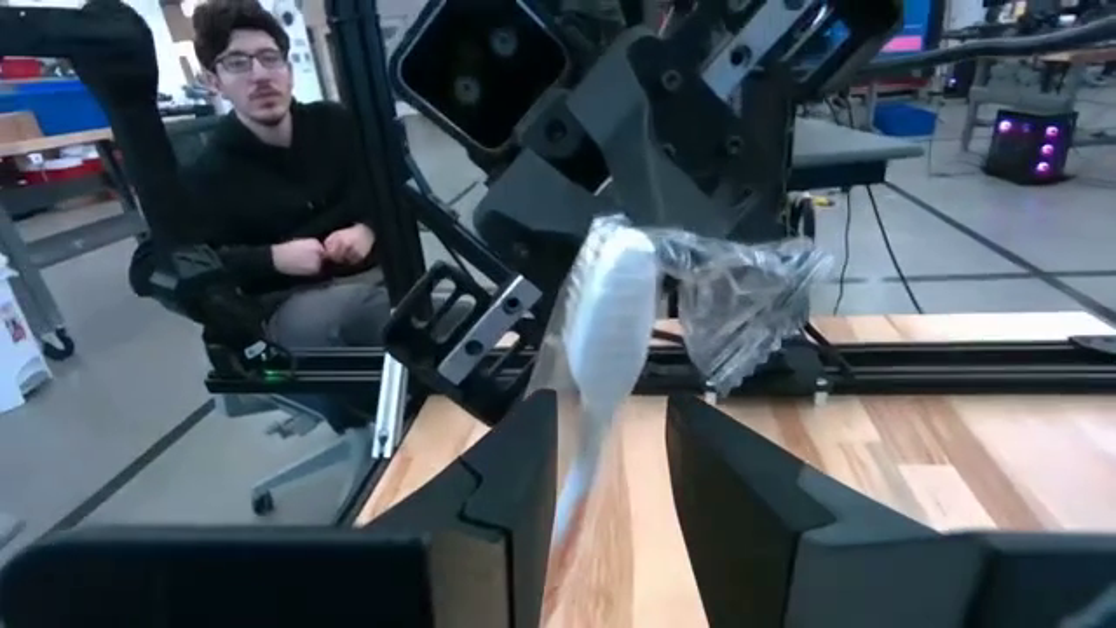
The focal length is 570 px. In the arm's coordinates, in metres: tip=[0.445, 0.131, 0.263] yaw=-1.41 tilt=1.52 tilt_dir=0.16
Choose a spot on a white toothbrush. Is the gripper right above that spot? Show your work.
White toothbrush: at (600, 332)
Spot straight below the gripper: (613, 412)
Gap right in the picture ≈ -0.001 m
Gap up in the picture ≈ 0.002 m
Picture right, in the arm's axes = (cos(yaw), sin(yaw)) = (cos(-1.41), sin(-1.41)) = (0.160, -0.987)
Picture up, in the arm's axes = (-sin(yaw), cos(yaw)) = (0.987, 0.160)
Move = gap right · picture right + gap up · picture up = -0.001 · (0.160, -0.987) + 0.002 · (0.987, 0.160) = (0.002, 0.001) m
New position = tip + move = (0.445, 0.131) + (0.002, 0.001) = (0.447, 0.132) m
Length of the move = √(0.002² + 0.001²) = 0.002 m
Lined up (within 0.02 m)? 0.002 < 0.02, so yes
